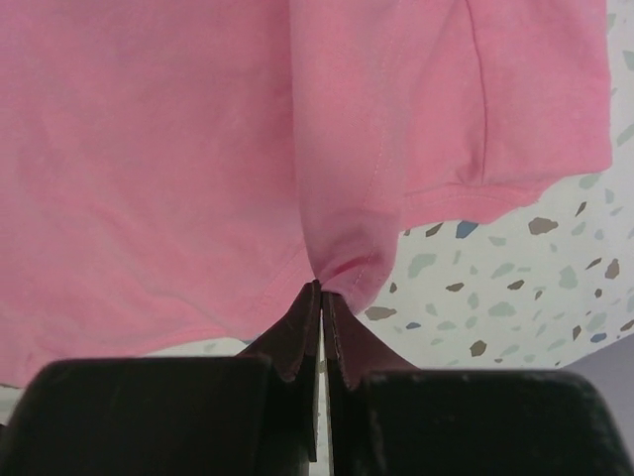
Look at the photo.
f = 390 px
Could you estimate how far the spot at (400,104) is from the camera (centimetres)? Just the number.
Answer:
18.5
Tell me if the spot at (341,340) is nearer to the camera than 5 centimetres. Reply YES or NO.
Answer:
NO
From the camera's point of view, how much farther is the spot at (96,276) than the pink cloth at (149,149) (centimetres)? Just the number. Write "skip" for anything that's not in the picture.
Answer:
3.1
